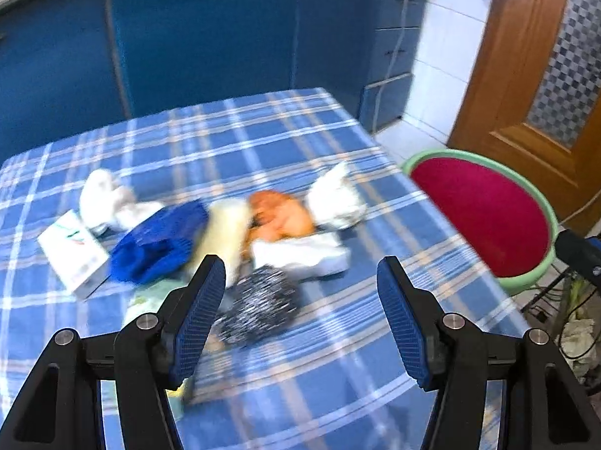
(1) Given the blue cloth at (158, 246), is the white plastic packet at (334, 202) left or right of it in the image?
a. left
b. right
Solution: b
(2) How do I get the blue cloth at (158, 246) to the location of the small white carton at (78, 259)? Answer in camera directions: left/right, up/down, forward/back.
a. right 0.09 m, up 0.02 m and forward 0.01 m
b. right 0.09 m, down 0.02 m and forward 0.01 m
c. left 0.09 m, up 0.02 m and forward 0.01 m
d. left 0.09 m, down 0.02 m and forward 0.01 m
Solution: d
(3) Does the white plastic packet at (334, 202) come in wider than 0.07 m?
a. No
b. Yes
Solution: a
